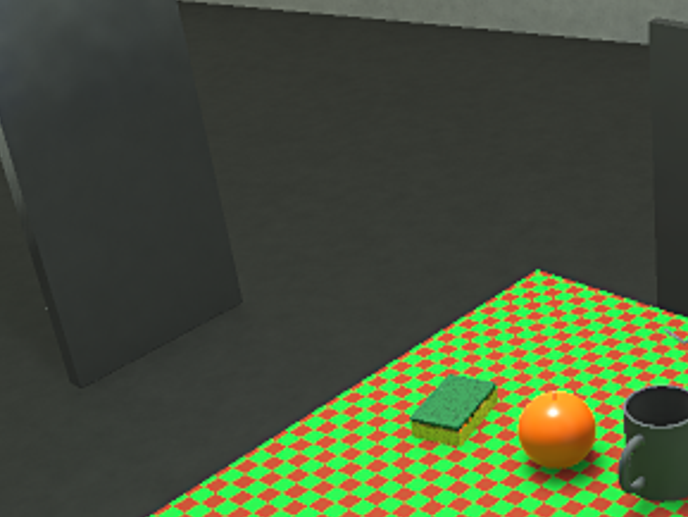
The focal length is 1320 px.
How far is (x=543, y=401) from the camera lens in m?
1.32

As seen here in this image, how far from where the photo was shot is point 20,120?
2870 mm

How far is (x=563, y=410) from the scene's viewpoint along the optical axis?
1301 millimetres

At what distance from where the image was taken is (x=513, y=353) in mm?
1549

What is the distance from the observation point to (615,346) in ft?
5.01

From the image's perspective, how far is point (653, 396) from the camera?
1.29m
